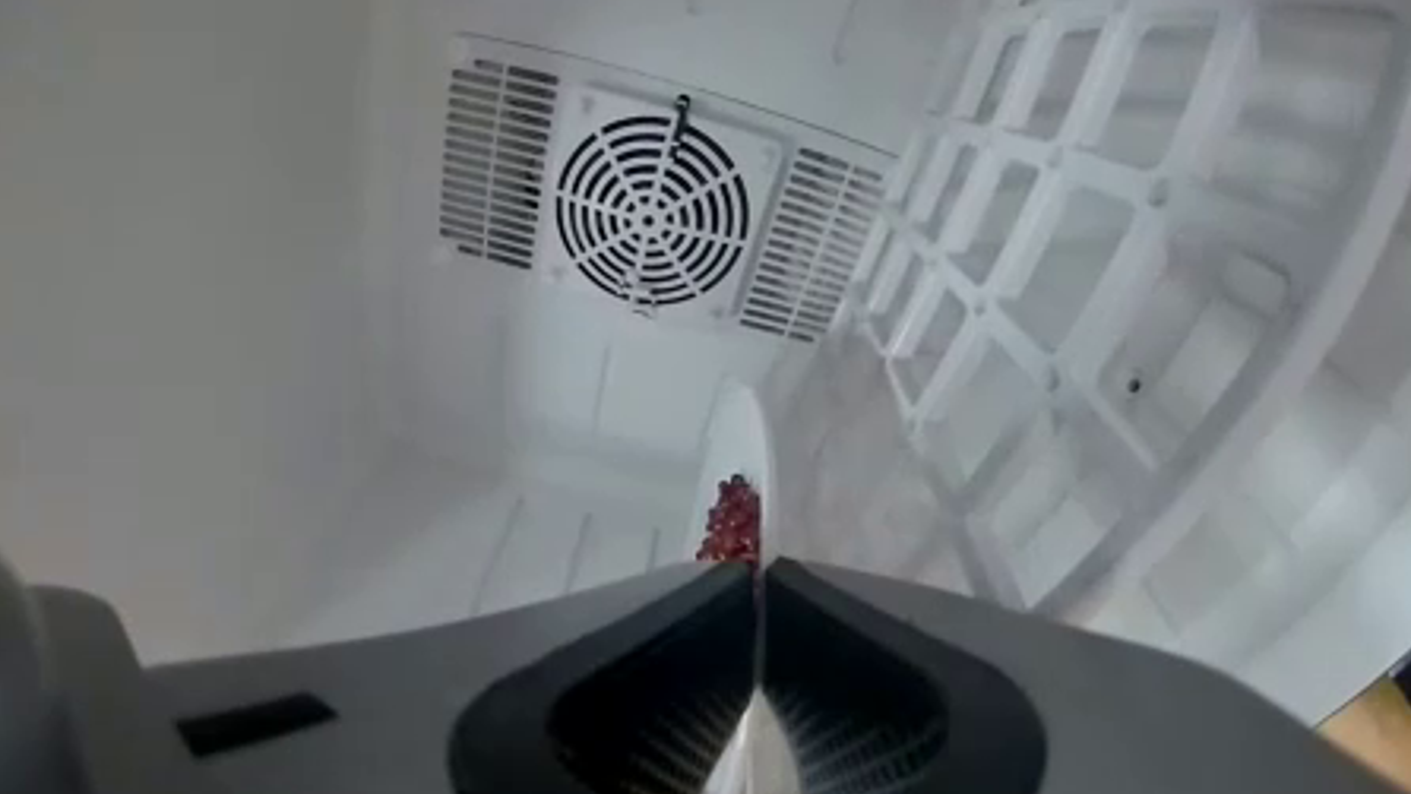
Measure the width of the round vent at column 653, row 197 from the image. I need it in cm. My estimate is 7.8 cm.
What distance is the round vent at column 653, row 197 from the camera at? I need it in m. Close to 0.182 m.
